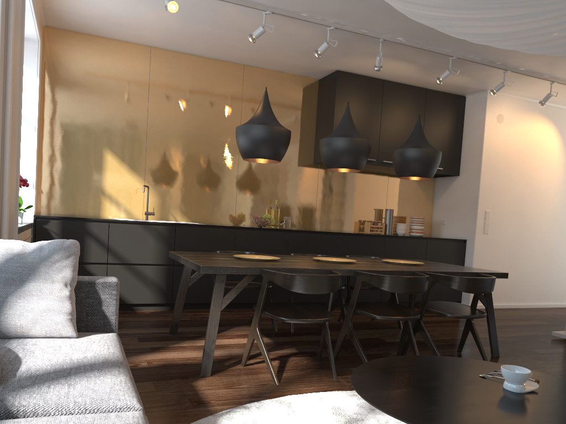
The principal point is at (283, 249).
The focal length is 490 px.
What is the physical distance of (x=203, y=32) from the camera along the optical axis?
484 cm

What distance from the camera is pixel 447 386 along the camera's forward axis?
159 cm

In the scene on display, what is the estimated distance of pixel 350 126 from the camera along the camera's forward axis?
3.81m

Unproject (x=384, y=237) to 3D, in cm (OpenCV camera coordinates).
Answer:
(123, -14, 591)

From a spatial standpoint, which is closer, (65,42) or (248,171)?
(65,42)

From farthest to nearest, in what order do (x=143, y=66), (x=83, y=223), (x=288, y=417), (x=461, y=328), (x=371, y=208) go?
(x=371, y=208), (x=143, y=66), (x=461, y=328), (x=83, y=223), (x=288, y=417)

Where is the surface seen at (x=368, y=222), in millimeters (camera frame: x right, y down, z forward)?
(1121, -341, 6417)

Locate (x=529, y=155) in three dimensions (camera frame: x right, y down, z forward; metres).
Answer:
(3.28, -1.24, 6.51)

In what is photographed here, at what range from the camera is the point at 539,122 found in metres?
6.54

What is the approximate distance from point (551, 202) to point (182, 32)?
5294 mm

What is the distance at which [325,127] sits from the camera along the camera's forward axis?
5.95 meters

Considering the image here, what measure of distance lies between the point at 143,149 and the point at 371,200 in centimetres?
301

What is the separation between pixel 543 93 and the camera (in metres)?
6.16

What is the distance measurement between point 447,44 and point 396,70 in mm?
938

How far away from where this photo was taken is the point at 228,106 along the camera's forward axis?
18.8ft

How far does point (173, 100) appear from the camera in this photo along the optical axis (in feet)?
18.0

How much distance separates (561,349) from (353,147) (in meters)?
2.62

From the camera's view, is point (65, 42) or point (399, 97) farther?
point (399, 97)

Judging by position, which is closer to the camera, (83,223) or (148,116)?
(83,223)

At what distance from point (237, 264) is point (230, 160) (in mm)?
2871

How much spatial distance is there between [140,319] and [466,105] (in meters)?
4.96

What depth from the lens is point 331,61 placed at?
5.44 meters

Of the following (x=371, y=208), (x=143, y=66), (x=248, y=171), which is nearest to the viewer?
(x=143, y=66)
